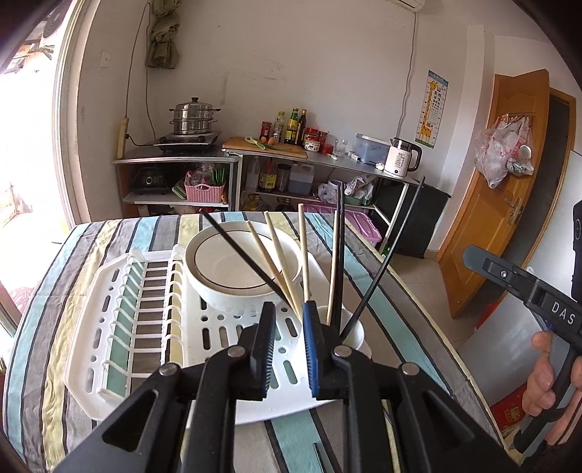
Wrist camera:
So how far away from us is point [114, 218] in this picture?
Approximately 101.9 centimetres.
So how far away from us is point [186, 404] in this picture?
Approximately 5.7 centimetres.
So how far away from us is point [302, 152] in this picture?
Approximately 113.6 centimetres.
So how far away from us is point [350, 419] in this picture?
Approximately 4.8 centimetres.
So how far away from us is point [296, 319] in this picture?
Approximately 30.3 centimetres.
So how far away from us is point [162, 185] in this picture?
Approximately 114.3 centimetres.
